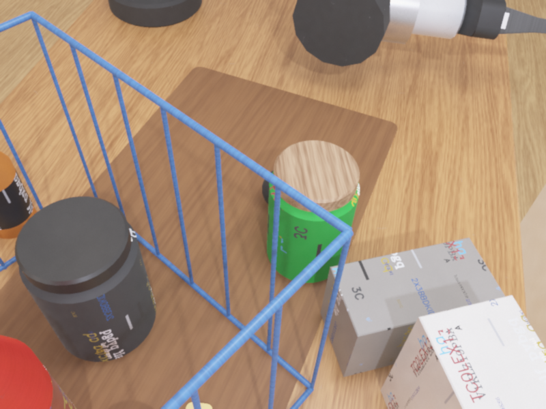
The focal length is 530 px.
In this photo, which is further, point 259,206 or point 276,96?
point 276,96

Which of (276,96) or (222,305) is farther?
(276,96)

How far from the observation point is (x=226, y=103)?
637 mm

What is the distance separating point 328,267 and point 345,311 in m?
0.08

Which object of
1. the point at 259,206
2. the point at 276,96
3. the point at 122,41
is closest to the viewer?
the point at 259,206

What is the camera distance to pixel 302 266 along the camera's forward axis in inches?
17.84

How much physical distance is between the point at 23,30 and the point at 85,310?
6.439 feet

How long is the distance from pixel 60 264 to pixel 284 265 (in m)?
0.19

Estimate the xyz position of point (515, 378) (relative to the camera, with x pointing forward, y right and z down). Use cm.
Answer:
(30.0, 13.8, 9.9)

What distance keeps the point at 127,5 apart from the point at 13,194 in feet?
1.18

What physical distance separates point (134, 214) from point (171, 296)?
0.339 feet

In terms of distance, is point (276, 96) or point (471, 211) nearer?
point (471, 211)

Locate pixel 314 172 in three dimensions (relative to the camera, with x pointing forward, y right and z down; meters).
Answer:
(0.408, 0.032, -0.025)

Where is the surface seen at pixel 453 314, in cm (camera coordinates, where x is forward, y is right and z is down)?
(32.5, 11.1, 6.8)

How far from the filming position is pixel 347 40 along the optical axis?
578 millimetres

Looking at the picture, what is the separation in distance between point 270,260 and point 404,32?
30.3 centimetres

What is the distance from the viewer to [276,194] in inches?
11.02

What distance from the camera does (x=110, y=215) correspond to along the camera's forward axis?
37.0cm

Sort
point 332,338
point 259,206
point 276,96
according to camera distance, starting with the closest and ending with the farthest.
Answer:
point 332,338 < point 259,206 < point 276,96

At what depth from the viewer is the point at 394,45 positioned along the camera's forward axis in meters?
0.73

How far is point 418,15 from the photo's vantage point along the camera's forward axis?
581 millimetres

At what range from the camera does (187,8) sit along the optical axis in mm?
736

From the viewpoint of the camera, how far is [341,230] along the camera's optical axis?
0.26m
